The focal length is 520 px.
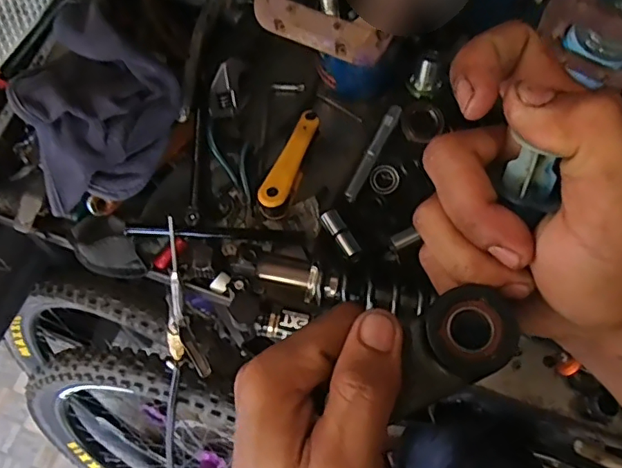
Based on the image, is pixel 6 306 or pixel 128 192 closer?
pixel 128 192

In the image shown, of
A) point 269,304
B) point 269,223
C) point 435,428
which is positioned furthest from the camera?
point 435,428

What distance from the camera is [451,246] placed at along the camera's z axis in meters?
0.211

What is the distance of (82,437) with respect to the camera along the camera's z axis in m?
1.048

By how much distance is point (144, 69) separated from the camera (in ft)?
1.646

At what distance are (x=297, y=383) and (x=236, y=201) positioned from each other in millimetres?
379

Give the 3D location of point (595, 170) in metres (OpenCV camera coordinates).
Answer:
(0.093, -0.021, 0.171)

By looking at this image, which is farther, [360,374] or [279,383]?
[279,383]

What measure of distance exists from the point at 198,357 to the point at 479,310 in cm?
41.4

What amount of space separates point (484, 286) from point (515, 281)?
12 millimetres

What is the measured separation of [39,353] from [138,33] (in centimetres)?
75.5

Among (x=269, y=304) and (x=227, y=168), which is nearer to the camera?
(x=269, y=304)

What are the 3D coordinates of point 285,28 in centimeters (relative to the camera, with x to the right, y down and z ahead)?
(-1.5, -12.1, 30.9)

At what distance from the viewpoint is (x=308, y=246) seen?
0.568m

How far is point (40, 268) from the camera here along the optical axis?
0.815 metres

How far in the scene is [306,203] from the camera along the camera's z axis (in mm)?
572

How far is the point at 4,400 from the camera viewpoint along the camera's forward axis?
132.2 cm

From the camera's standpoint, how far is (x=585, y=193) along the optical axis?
175 millimetres

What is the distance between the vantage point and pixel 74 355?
0.784m

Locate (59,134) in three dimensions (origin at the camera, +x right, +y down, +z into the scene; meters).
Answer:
(-0.238, -0.094, 0.496)

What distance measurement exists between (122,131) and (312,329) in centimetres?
35.5

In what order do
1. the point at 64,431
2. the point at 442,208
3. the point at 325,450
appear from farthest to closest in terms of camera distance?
the point at 64,431 > the point at 442,208 > the point at 325,450

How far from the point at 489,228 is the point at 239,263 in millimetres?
327
